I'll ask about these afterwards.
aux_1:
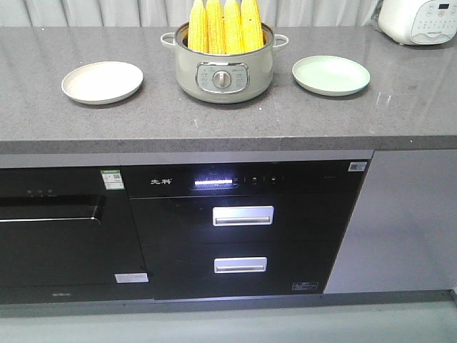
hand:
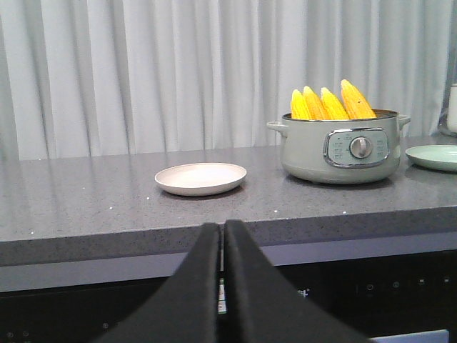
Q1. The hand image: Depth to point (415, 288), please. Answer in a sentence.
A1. From the lens, point (415, 288) is about 61.8 centimetres away.

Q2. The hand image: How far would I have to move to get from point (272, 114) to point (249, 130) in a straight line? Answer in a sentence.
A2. A string stretched from point (272, 114) to point (249, 130) would measure 9.0 centimetres.

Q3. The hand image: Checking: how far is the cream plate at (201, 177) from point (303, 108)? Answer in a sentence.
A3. As the crow flies, the cream plate at (201, 177) to point (303, 108) is 27.3 centimetres.

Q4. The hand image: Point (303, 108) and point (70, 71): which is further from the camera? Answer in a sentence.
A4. In terms of distance to the camera, between point (303, 108) and point (70, 71) the larger belongs to point (70, 71).

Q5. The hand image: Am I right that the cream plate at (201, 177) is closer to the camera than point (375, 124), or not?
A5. no

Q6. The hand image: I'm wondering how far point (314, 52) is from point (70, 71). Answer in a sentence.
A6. As the crow flies, point (70, 71) to point (314, 52) is 75.9 centimetres.

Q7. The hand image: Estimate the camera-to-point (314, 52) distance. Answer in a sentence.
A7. The range from the camera to point (314, 52) is 113.6 centimetres.

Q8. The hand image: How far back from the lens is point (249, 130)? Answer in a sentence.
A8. Relative to the camera, point (249, 130) sits at a depth of 116.7 centimetres.

